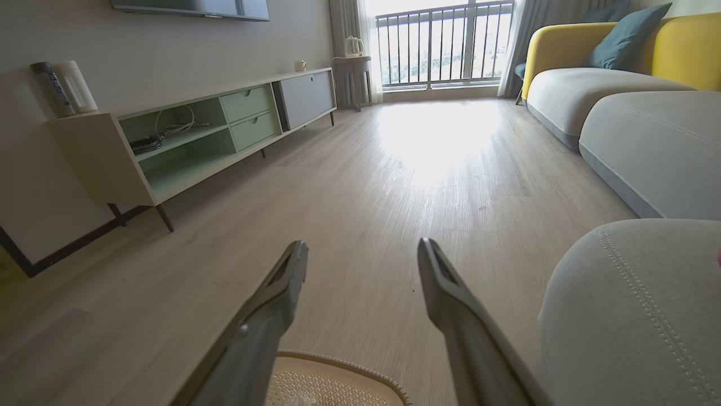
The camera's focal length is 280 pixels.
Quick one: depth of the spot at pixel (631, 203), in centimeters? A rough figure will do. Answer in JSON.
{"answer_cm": 94}
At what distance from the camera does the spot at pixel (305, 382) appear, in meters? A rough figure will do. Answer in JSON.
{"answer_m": 0.45}
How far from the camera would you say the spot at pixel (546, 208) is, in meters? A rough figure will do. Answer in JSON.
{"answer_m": 1.06}
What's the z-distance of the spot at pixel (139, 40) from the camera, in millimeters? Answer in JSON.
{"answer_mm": 1342}
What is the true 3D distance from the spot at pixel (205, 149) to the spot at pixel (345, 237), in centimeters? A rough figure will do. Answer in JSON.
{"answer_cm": 108}
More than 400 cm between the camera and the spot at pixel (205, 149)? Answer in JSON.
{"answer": false}
